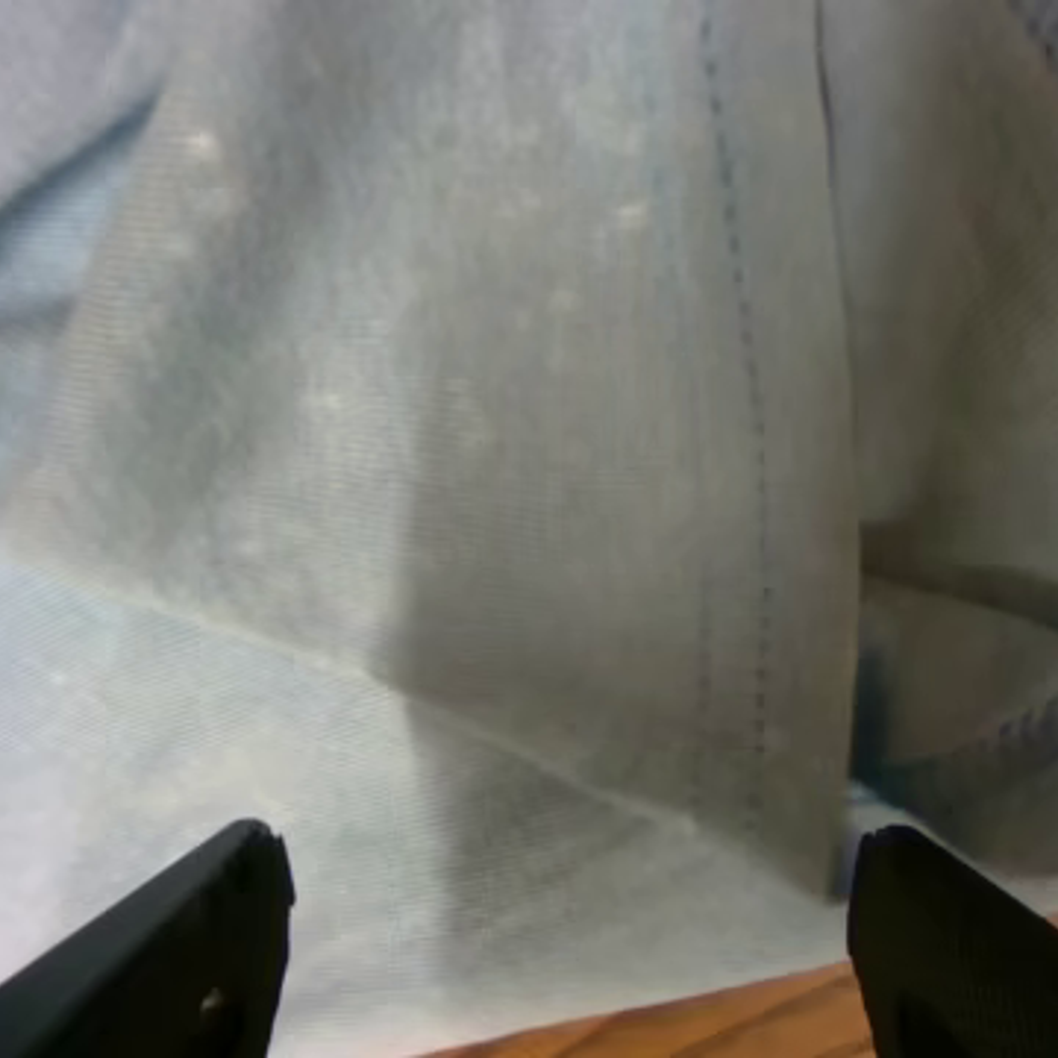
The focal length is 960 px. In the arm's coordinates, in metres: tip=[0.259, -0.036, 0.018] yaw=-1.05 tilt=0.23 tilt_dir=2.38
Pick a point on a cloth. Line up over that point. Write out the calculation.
Cloth: at (592, 445)
Where the gripper would land: (611, 722)
Error right in the picture ≈ -0.003 m
Error up in the picture ≈ 0.034 m
Picture right, in the arm's axes = (cos(yaw), sin(yaw)) = (cos(-1.05), sin(-1.05)) = (0.498, -0.867)
Picture up, in the arm's axes = (-sin(yaw), cos(yaw)) = (0.867, 0.498)
Move = error right · picture right + error up · picture up = -0.003 · (0.498, -0.867) + 0.034 · (0.867, 0.498) = (0.028, 0.020) m
Target = tip + move = (0.259, -0.036) + (0.028, 0.020) = (0.287, -0.016) m
Length of the move = √(0.028² + 0.020²) = 0.034 m
Already lined up (within 0.02 m)? 0.034 ≥ 0.02, so no
